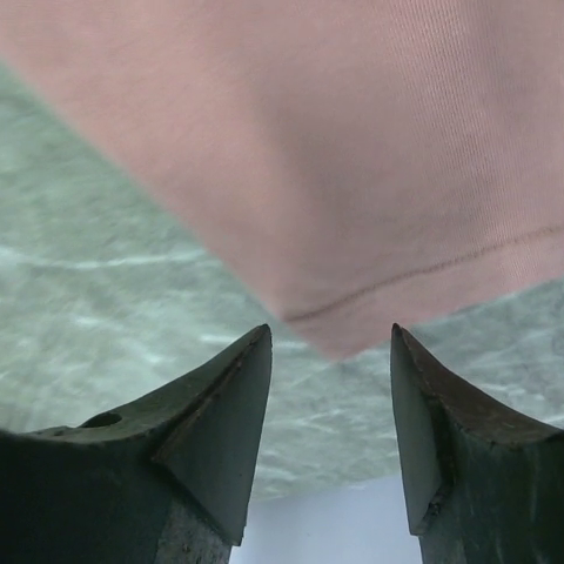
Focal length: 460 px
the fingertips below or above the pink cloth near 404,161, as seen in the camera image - below
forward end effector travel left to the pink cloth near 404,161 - 0.8 inches
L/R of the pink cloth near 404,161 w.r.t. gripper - right
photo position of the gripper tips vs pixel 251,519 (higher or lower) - higher
